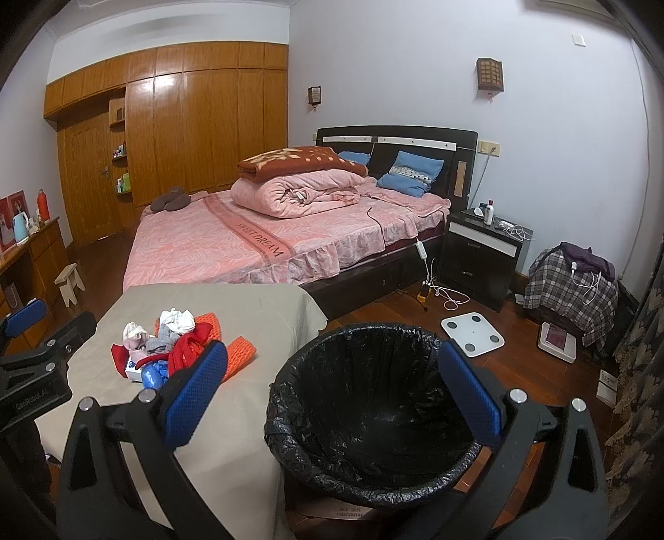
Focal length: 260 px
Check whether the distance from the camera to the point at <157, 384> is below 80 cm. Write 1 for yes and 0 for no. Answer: 1
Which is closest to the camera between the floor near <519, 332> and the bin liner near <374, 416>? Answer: It's the bin liner.
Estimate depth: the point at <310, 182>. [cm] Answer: 133 cm from the camera.
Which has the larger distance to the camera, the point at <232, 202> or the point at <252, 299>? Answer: The point at <232, 202>, I'd say.
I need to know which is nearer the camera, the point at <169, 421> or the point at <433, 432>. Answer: Going with the point at <169, 421>.
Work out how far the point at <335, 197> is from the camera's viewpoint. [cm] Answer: It's 148 cm away.
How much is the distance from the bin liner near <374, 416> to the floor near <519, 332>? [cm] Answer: approx 116 cm
